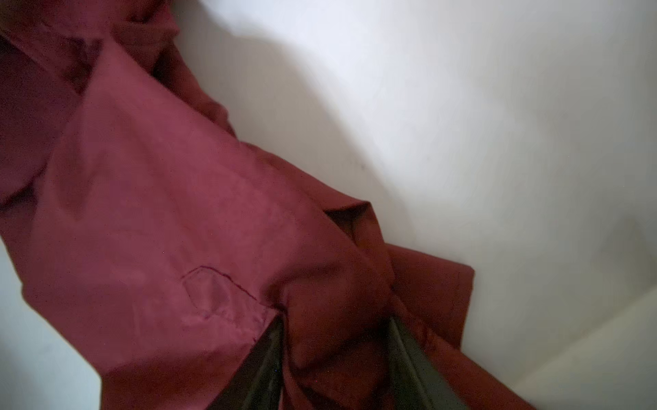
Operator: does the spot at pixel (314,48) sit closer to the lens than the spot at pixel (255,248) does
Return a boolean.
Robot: False
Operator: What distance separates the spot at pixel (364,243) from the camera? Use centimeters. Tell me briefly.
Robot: I'd estimate 9.7cm.
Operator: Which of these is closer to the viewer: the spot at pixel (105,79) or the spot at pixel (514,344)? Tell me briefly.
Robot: Closer: the spot at pixel (514,344)
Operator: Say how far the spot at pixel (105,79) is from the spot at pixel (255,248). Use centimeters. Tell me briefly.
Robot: Estimated: 11.3cm.
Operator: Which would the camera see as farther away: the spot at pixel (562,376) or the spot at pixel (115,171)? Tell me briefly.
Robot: That would be the spot at pixel (115,171).
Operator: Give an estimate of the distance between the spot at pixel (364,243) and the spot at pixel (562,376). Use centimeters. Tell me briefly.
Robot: Looks like 9.1cm.
